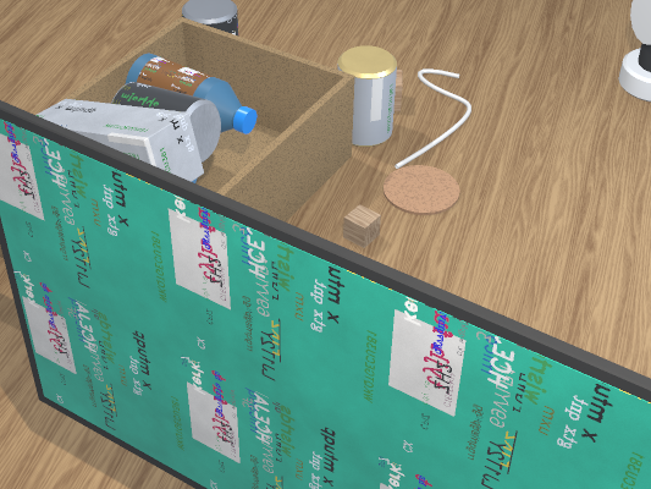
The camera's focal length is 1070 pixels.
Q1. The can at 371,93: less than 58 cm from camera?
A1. no

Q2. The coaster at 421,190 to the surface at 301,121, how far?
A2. 19 cm

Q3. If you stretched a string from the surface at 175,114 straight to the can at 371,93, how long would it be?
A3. 30 cm

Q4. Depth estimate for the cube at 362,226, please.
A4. 122 cm

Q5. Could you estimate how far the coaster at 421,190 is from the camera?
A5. 131 cm

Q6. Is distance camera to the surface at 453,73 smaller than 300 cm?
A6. yes

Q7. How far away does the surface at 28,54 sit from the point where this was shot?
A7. 154 cm

